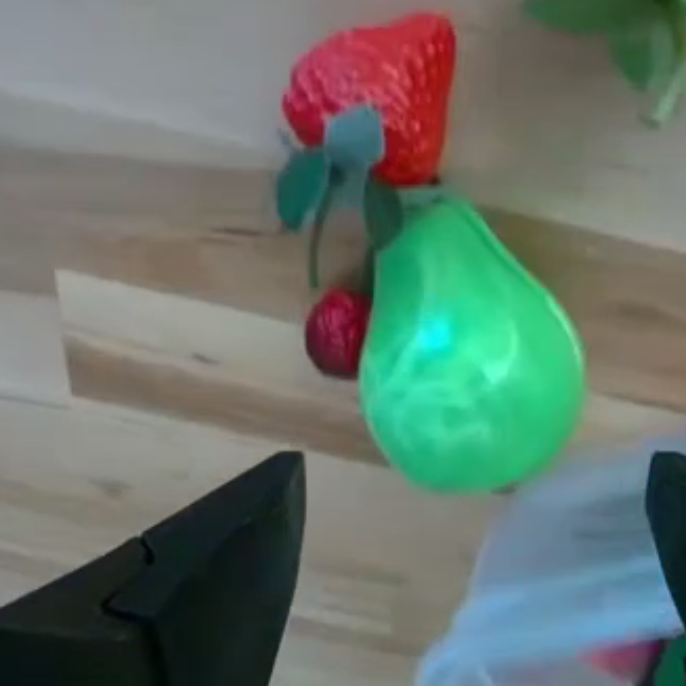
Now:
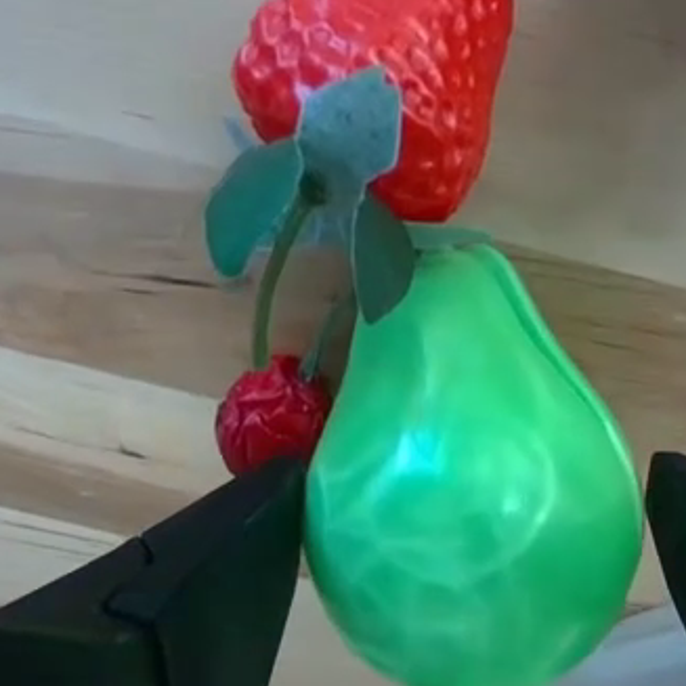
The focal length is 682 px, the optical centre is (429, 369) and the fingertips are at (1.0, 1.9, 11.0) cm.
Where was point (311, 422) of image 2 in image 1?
[359, 324]
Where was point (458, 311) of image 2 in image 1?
[442, 242]
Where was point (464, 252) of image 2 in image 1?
[440, 203]
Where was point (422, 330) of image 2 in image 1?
[419, 255]
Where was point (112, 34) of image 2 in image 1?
[200, 71]
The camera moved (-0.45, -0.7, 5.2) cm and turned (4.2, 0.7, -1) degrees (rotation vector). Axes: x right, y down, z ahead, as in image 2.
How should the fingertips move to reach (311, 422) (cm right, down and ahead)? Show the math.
Same point in image 1: (359, 324)
Lens distortion: small
Without the rotation = (359, 324) rotated by (-4.2, -0.7, 1) degrees = (351, 373)
Parallax in y = 373 − 422 = -49 px
Pixels from centre = 373 − 369 = 4 px
Depth = (focal length × move down − pixels from centre × move ahead) / parallax = (682 × (-0.7) − 4 × 5.2) / (-49) = (-477.4 − 20.8) / (-49) = -498.2 / (-49) = 10.2 cm
Right of the camera = (x − centre x) × depth / focal length = (311 − 429) × 10.2 / 682 = -1.8 cm
Down from the camera = (y − centre y) × depth / focal length = (422 − 369) × 10.2 / 682 = 0.8 cm
From the fingertips = (right, down, depth) − fingertips = (-1.8, 0.8, 10.2) − (1.0, 1.9, 11.0) = (-2.8, -1.1, -0.8) cm
Between the fingers? maybe
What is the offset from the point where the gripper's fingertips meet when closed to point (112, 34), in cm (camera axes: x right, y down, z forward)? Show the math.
Same point in image 1: (200, 71)
Lens distortion: small
Without the rotation = (200, 71) rotated by (-4.2, -0.7, 1) degrees = (202, 124)
Parallax in x = 202 − 112 = 90 px
Pixels from centre = 202 − 429 = -227 px
Depth = (focal length × move right − pixels from centre × move ahead) / parallax = (682 × (-0.45) − (-227) × 5.2) / 90 = (-306.9 − (-1180.4)) / 90 = 873.5 / 90 = 9.7 cm
Right of the camera = (x − centre x) × depth / focal length = (112 − 429) × 9.7 / 682 = -4.5 cm
Down from the camera = (y − centre y) × depth / focal length = (34 − 369) × 9.7 / 682 = -4.8 cm
From the fingertips = (right, down, depth) − fingertips = (-4.5, -4.8, 9.7) − (1.0, 1.9, 11.0) = (-5.5, -6.7, -1.3) cm
Between the fingers? no
